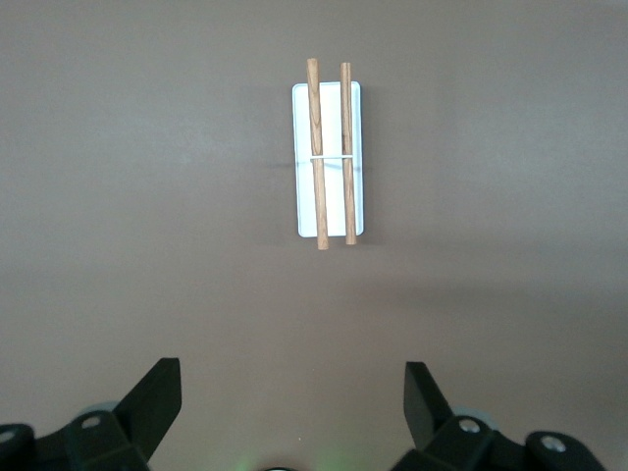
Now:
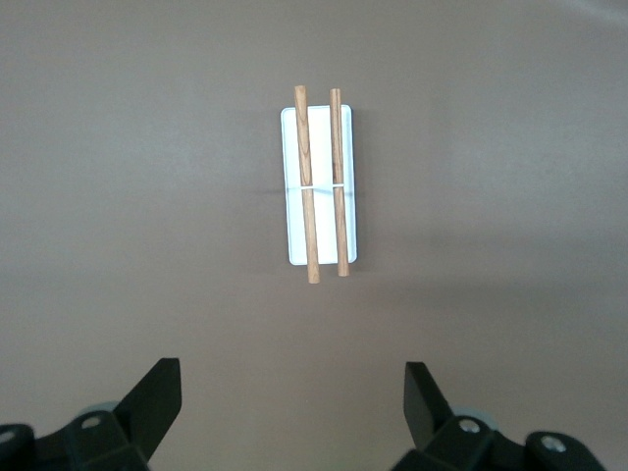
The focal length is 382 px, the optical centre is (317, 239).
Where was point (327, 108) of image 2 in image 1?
[337, 84]
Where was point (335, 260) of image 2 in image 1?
[343, 232]
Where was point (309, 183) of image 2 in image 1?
[320, 153]
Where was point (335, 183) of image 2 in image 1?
[344, 155]
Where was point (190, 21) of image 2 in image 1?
out of view
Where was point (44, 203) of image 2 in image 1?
[64, 175]
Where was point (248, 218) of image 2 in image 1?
[259, 191]
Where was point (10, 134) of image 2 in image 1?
[32, 108]
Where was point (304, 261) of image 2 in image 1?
[313, 232]
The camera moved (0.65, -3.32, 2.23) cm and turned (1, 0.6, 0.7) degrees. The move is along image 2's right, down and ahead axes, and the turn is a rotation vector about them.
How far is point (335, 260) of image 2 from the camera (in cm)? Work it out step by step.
Match in image 1: (343, 232)
Lens distortion: small
Without the rotation = (343, 232) rotated by (-1, -0.6, -0.7) degrees = (339, 238)
Disparity in y = 238 - 260 = -22 px
Pixels from centre = 238 - 239 = -1 px
Depth = (focal length · move down - pixels from centre · move ahead) / disparity = (382 · (-3.32) - (-1) · 2.23) / (-22) = (-1268.24 - (-2.23)) / (-22) = -1266.01 / (-22) = 57.5 cm
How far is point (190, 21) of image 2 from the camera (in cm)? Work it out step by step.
Match in image 1: out of view, so can't triangulate
Estimated depth ≈ 56.4 cm
